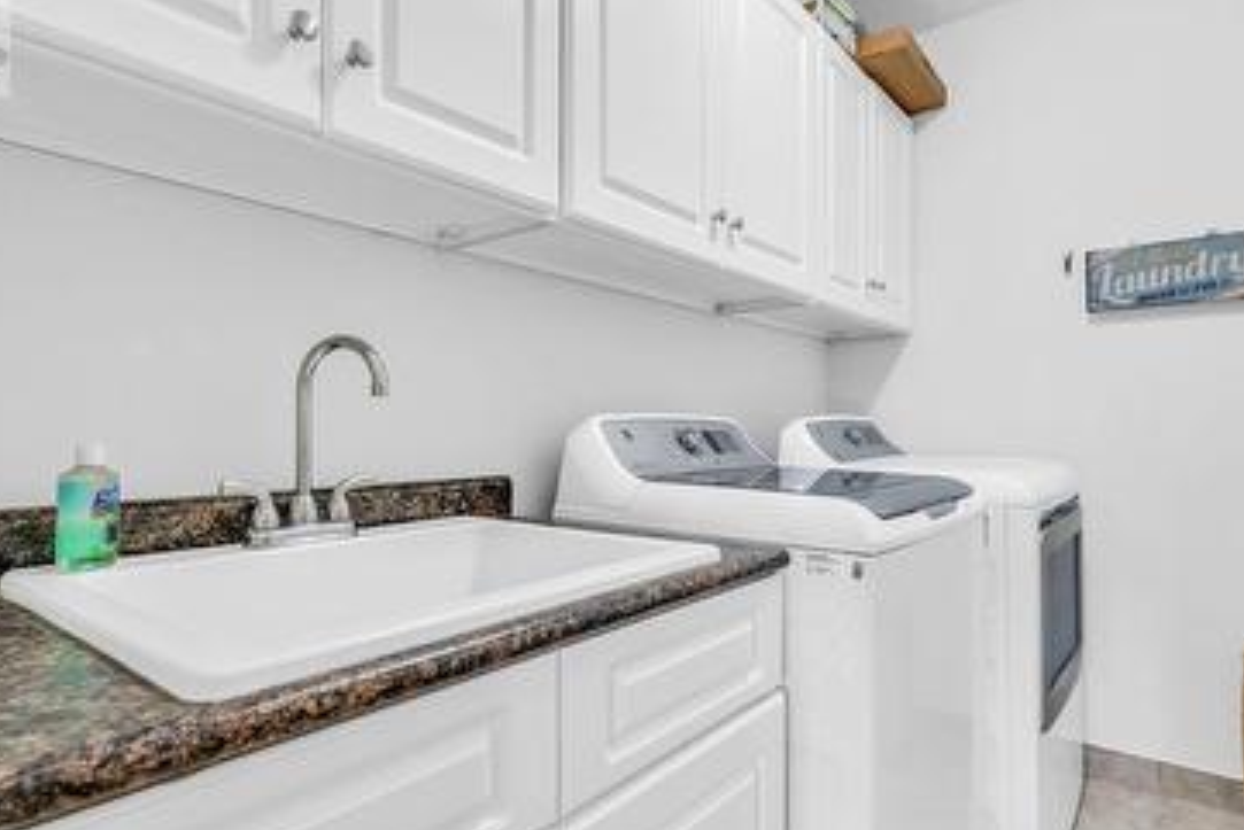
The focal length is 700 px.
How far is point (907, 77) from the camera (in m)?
2.27
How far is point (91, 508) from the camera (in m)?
0.87
